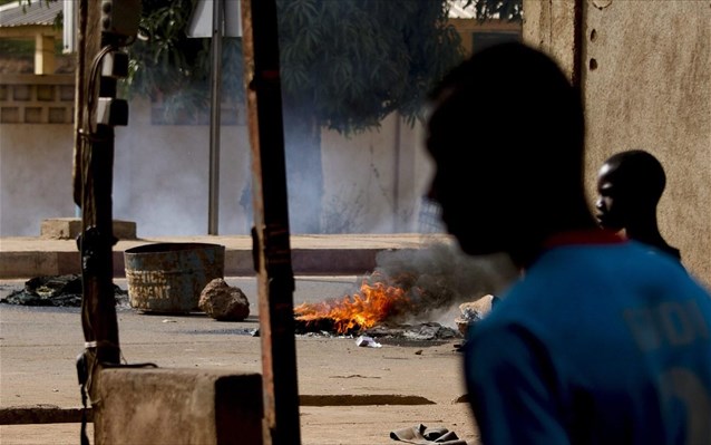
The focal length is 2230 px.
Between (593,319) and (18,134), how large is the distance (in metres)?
34.0

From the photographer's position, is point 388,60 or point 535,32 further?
point 388,60

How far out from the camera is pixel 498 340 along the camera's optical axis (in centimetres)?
240

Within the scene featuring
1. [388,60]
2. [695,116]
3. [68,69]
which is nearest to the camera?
[695,116]

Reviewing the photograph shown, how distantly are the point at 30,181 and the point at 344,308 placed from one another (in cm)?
2115

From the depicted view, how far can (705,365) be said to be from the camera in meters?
2.69

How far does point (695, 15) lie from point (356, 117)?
22.8 meters

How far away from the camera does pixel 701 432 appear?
2.64 meters

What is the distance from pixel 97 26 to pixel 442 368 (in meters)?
5.88

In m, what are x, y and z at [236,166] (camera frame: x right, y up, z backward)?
(-1.97, 0.93, -37.13)

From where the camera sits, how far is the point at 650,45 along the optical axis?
12625mm

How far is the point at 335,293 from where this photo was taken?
19.8 m

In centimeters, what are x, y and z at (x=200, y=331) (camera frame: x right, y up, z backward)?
(-109, -77, -1568)

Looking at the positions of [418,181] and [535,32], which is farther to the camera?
[418,181]

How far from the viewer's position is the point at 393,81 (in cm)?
3370

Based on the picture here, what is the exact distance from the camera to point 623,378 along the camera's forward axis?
8.10 feet

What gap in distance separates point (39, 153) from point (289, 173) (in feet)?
13.6

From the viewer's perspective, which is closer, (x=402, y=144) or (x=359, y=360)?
(x=359, y=360)

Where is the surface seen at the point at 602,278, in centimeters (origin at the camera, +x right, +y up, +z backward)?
(28, -6, -256)

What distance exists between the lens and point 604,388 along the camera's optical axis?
2.45 metres

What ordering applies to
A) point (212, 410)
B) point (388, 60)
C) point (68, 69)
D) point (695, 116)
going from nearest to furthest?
point (212, 410), point (695, 116), point (388, 60), point (68, 69)

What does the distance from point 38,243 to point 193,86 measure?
1019 centimetres

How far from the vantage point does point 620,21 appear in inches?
515
